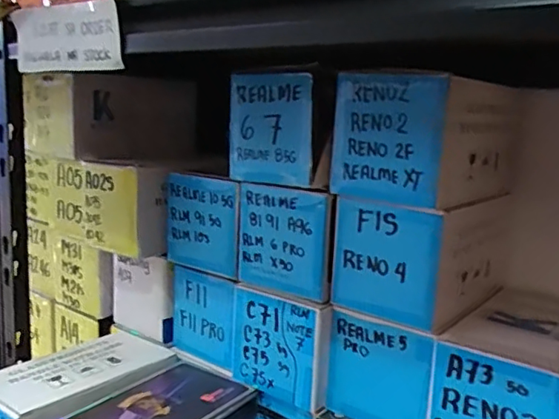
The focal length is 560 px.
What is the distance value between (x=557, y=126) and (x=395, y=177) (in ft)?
0.595

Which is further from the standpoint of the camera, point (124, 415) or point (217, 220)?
point (217, 220)

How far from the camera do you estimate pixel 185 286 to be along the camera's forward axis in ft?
1.913

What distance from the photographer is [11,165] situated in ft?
1.844

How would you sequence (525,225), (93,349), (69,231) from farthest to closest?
(69,231), (93,349), (525,225)

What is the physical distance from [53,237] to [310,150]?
17.19 inches

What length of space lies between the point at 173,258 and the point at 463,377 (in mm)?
315

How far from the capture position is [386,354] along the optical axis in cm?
45.1

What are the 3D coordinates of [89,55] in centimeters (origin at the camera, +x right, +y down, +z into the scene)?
(-14.7, -11.9, 42.8)

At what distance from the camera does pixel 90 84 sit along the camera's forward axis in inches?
23.65

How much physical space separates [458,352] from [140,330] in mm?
376

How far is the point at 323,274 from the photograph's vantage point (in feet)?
1.553

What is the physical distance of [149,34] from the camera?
38.5cm

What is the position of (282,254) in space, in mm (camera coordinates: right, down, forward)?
(3, 40, 495)

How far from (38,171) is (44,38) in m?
0.315

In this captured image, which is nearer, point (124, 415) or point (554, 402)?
point (554, 402)

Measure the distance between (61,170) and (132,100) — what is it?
0.400 ft

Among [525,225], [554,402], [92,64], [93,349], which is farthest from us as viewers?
[93,349]

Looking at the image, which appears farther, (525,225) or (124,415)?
(525,225)

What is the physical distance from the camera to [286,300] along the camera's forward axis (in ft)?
1.605

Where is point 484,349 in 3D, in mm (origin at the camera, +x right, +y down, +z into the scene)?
(150, 102, 406)

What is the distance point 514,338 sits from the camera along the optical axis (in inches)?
16.41

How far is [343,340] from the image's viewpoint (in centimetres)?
47.1
